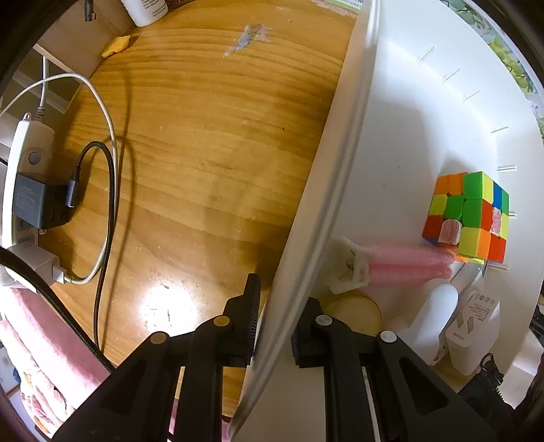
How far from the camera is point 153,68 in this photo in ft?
0.341

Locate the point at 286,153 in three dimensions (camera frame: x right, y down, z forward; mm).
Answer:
(9, -42, 114)

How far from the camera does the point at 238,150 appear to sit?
11.3 cm

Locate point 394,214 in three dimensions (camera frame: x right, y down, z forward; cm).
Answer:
(7.9, -0.9, 11.7)

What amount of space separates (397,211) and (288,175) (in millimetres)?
75

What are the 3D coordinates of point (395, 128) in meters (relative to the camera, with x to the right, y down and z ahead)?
(0.085, -0.068, 0.113)

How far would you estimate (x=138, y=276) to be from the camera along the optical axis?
116 mm

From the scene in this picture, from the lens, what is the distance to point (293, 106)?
11.2cm

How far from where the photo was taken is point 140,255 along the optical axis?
0.115 meters

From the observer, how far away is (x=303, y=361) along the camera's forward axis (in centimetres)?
6.7

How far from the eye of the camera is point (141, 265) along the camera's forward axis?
116 millimetres

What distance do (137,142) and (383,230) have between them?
169 mm

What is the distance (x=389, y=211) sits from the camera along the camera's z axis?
11.6 cm

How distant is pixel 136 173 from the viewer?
0.364 feet

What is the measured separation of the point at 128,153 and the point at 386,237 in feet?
0.580

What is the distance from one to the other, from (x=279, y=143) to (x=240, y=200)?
4.0cm

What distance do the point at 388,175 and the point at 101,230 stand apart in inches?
7.77
